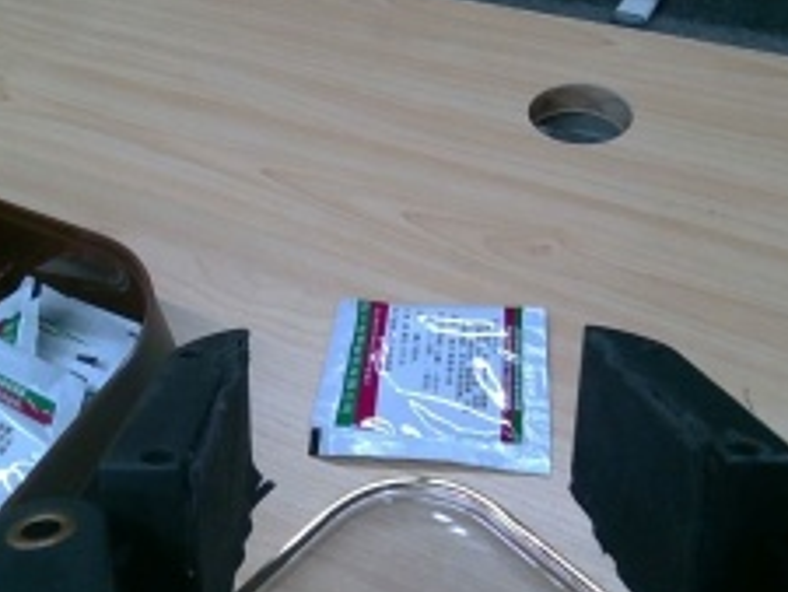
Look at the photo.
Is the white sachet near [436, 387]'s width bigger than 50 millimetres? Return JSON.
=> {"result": true}
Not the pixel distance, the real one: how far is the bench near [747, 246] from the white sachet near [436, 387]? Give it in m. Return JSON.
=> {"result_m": 0.147}
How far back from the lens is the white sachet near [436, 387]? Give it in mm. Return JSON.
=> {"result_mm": 277}
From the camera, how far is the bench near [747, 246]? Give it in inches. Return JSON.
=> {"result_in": 12.3}
